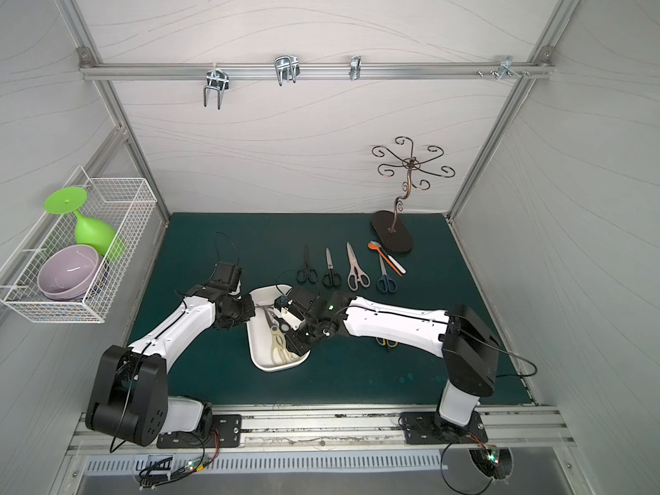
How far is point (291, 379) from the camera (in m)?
0.839
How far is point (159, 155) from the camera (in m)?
1.043
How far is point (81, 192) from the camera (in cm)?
60.4
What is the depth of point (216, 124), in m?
0.986
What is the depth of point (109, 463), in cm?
71.4
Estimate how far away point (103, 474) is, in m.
0.704
